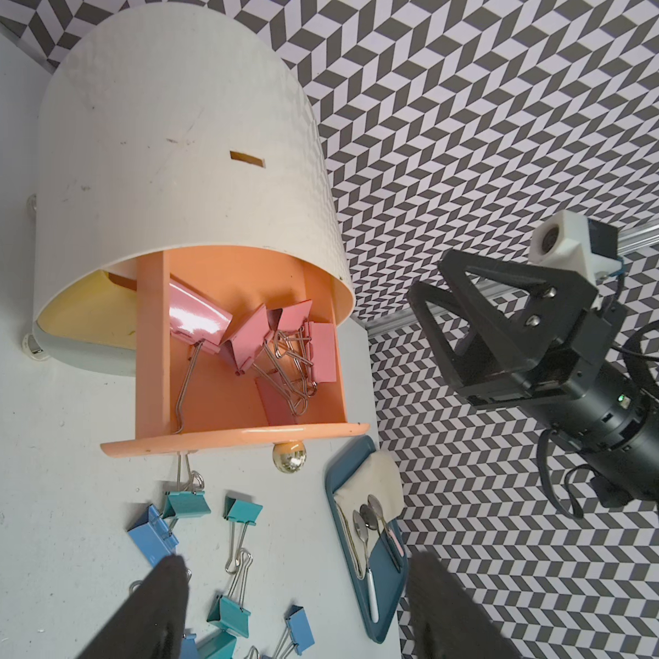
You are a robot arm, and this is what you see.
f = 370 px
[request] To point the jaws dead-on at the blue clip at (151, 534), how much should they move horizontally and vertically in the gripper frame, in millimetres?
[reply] 122 millimetres left, 217 millimetres down
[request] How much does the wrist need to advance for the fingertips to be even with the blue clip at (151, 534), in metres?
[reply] 0.180 metres
